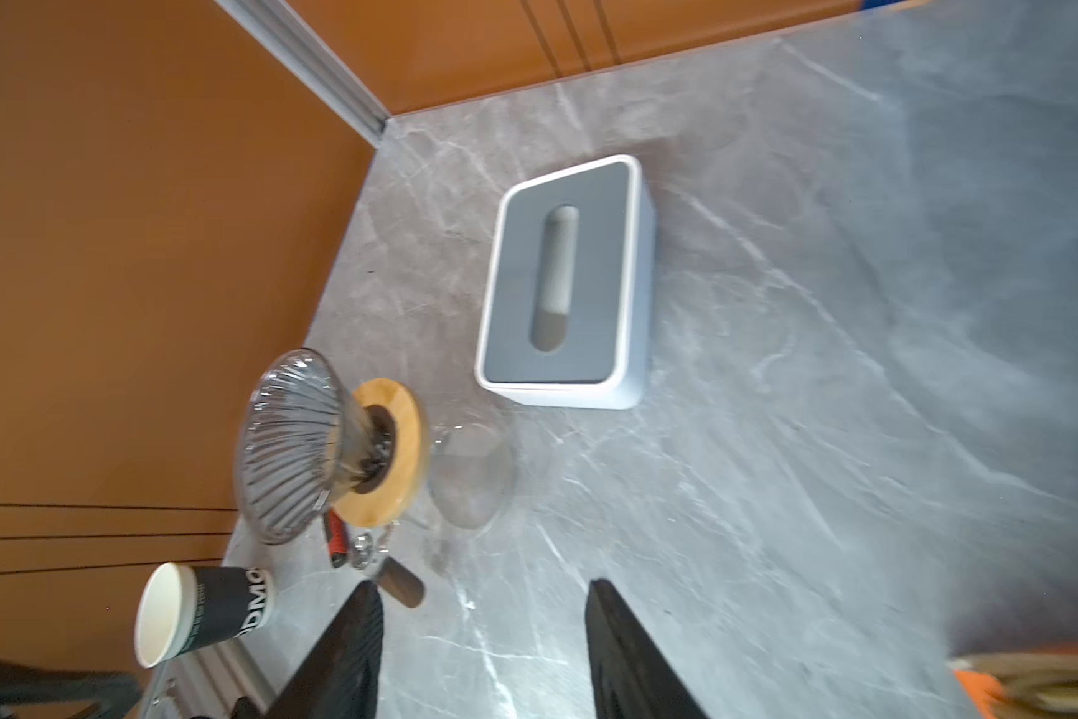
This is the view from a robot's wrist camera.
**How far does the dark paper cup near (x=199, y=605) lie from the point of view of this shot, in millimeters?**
roughly 433 mm

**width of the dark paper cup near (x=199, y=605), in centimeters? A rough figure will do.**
roughly 8 cm

